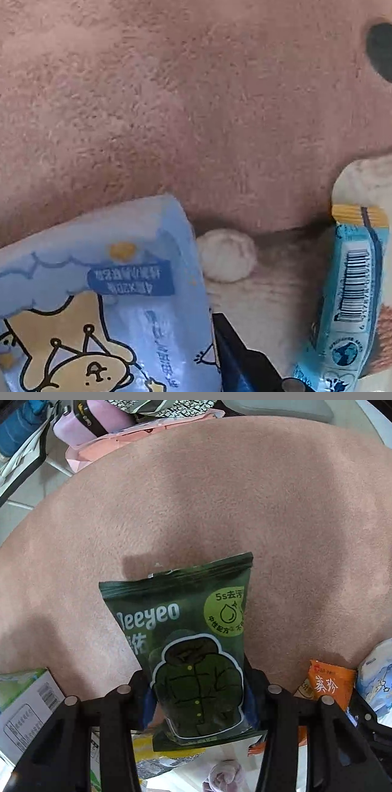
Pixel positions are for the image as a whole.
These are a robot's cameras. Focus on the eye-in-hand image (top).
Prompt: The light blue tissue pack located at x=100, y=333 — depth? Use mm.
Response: That's 80 millimetres.

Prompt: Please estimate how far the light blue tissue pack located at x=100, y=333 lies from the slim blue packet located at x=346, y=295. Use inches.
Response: The distance is about 3.6 inches.

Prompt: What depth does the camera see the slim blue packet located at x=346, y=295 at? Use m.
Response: About 0.116 metres.

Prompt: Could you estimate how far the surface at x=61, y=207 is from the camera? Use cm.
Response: Roughly 9.8 centimetres from the viewpoint.

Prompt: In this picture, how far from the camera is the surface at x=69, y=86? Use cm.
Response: It's roughly 9.3 centimetres from the lens.

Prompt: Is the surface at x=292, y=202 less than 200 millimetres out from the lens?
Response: Yep

